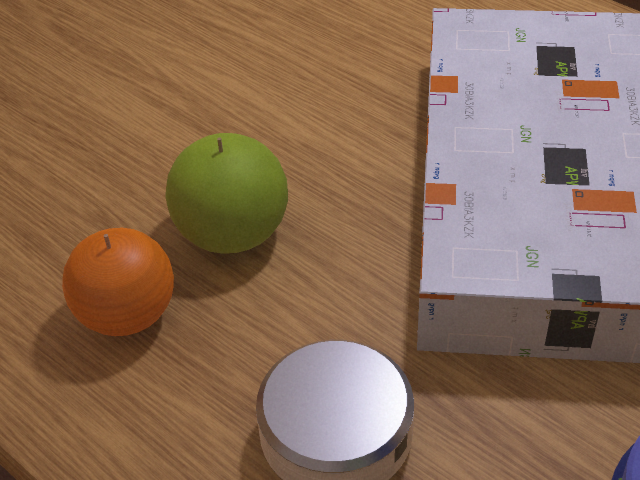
depth of the can at (335, 413)
No need to be exact.

Around 546 millimeters.

300 millimeters — is point (163, 282) closer than that to the camera? Yes or no?

No.

Point (585, 65) — depth? No need to be exact.

Around 707 millimeters.

